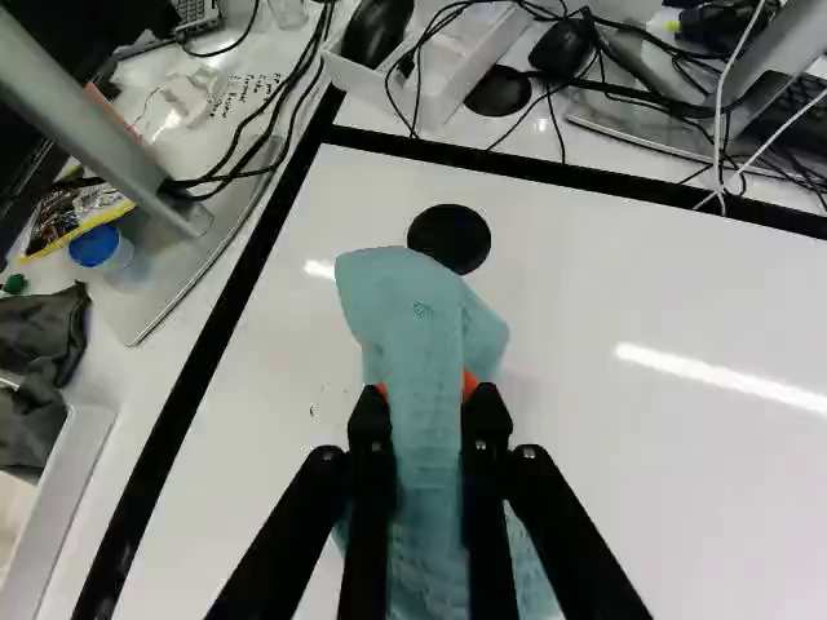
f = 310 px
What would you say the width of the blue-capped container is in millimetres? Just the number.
56
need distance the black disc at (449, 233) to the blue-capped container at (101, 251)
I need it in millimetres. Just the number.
413
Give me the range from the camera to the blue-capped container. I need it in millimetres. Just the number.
358
